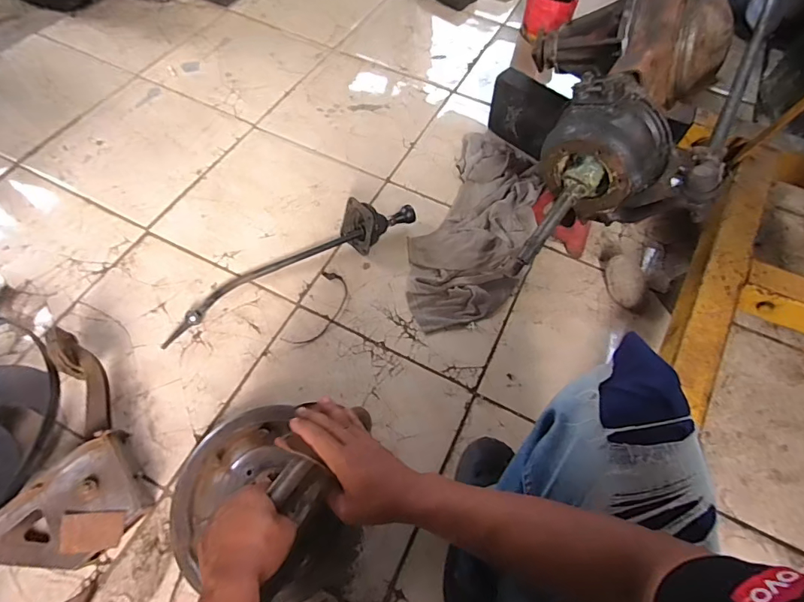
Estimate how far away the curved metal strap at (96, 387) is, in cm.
74.3
